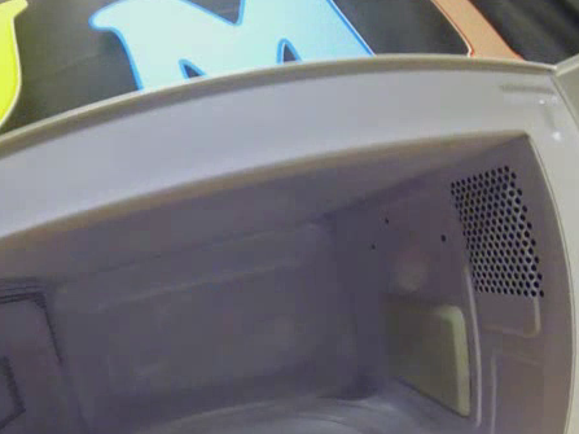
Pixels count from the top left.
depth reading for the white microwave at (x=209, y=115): 0.109 m
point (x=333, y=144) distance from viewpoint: 0.115 m
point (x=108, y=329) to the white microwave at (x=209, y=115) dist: 0.287 m
